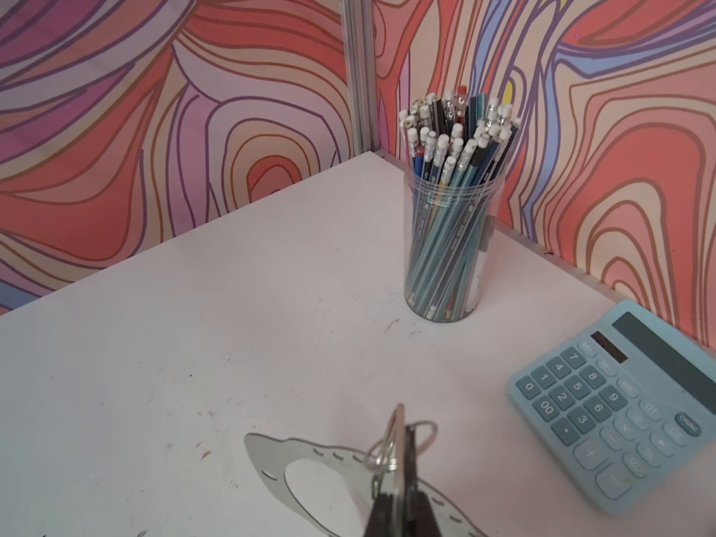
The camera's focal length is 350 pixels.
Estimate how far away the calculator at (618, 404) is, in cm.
30.2
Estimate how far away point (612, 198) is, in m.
0.385
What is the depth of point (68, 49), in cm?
37.5
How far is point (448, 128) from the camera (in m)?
0.269
